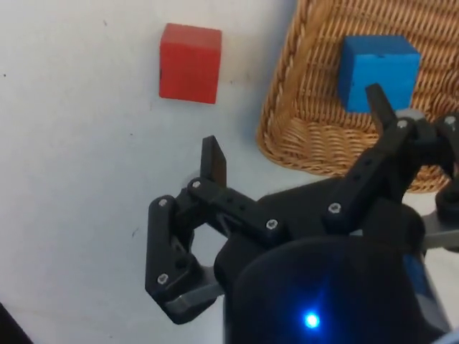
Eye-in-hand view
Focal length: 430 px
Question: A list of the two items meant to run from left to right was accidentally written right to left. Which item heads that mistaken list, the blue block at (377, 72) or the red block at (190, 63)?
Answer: the blue block

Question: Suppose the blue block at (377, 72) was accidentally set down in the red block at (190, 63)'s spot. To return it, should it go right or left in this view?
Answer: right

